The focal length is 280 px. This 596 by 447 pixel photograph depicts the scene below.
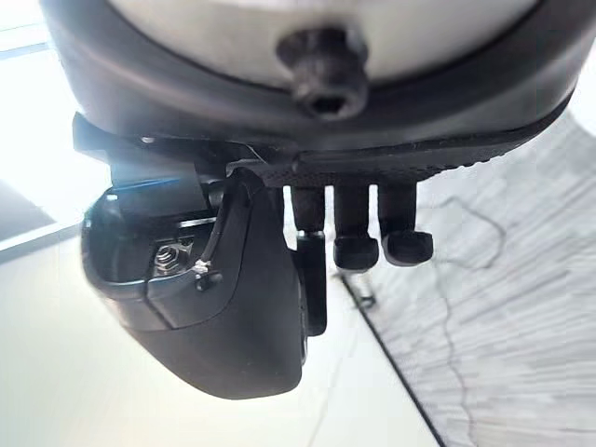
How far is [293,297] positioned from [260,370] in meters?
0.021

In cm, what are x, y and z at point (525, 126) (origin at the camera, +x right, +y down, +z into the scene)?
(5.0, -2.3, 6.3)

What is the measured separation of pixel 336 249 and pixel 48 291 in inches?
48.30

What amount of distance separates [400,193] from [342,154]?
0.072 m

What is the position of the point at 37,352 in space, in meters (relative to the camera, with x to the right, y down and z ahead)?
(-0.863, 0.407, 0.898)

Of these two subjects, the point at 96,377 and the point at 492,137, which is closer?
the point at 492,137

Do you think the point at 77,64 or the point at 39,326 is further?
the point at 39,326

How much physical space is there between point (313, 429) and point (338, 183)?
1.126 metres

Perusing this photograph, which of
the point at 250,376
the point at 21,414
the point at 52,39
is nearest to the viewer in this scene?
the point at 52,39

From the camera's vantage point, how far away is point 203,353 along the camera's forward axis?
0.062 meters

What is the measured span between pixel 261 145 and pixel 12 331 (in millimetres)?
1317

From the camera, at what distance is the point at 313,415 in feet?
3.249

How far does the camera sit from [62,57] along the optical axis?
0.150 feet

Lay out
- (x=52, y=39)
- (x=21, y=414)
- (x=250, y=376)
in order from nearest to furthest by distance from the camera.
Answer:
(x=52, y=39), (x=250, y=376), (x=21, y=414)

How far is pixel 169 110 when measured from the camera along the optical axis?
0.164 ft

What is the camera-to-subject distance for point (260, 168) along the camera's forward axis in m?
0.080

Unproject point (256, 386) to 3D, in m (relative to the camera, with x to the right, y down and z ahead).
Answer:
(-0.013, 0.044, 0.078)

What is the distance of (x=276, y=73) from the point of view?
4.8 cm

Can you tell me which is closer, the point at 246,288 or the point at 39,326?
the point at 246,288

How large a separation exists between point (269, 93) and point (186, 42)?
0.57 inches

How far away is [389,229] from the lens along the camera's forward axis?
14.5 cm

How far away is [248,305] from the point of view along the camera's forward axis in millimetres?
63

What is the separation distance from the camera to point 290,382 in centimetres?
8.6
